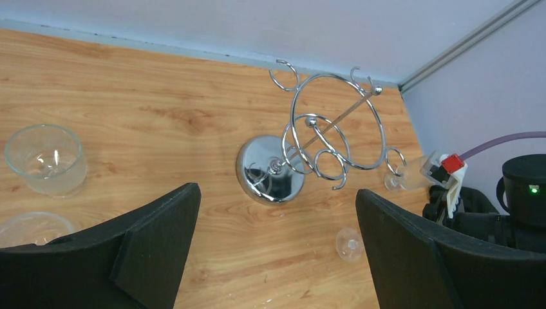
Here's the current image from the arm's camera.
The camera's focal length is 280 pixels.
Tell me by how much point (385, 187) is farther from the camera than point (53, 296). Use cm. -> 64.9
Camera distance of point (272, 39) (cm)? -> 63.1
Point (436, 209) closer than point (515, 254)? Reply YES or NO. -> NO
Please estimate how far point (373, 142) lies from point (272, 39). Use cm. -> 37.1
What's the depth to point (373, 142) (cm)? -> 74.6
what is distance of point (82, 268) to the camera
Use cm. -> 6.1
